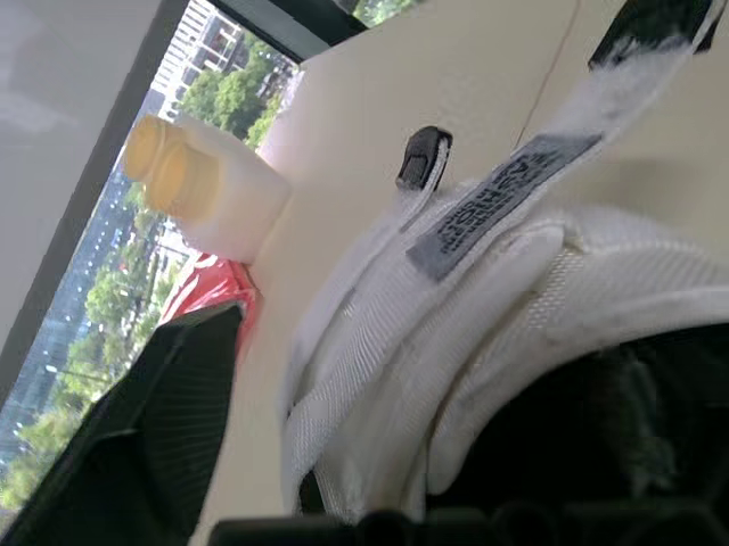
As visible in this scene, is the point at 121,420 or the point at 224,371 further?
the point at 224,371

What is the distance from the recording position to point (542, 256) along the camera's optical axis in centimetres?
7.2

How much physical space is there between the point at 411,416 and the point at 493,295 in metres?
0.026

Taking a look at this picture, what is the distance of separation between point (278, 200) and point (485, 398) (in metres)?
0.413

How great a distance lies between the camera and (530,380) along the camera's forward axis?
2.82 inches

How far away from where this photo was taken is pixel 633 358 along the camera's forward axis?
6.7 cm

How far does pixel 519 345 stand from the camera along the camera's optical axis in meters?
0.072

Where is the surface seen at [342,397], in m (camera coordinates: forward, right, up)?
(0.081, -0.004, -0.022)

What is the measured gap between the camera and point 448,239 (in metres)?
0.082

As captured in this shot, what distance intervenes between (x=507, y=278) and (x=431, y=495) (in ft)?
0.136

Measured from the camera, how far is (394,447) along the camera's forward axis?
81mm

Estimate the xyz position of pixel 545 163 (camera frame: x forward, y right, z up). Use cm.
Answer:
(8.3, 3.3, 2.1)

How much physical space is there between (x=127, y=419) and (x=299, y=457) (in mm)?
34

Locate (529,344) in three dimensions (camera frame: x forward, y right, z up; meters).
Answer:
(0.071, 0.026, -0.011)

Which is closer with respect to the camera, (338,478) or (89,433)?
(89,433)

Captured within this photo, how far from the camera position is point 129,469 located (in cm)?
6.1

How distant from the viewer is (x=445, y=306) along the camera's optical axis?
0.253 feet

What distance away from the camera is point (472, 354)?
0.075m

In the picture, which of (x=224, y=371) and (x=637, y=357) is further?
(x=224, y=371)

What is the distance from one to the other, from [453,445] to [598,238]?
0.140 feet
